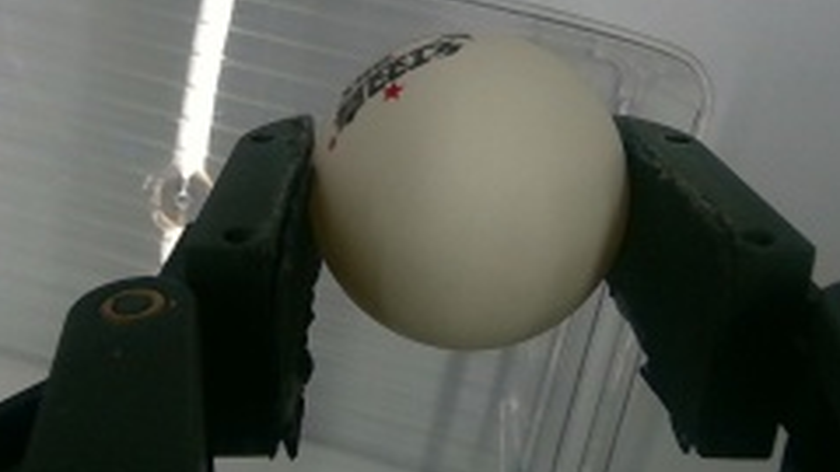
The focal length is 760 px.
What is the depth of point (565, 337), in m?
0.235
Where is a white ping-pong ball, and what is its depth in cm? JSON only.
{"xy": [470, 190], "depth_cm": 8.2}
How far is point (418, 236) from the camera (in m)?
0.083
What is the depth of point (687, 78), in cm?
21.8
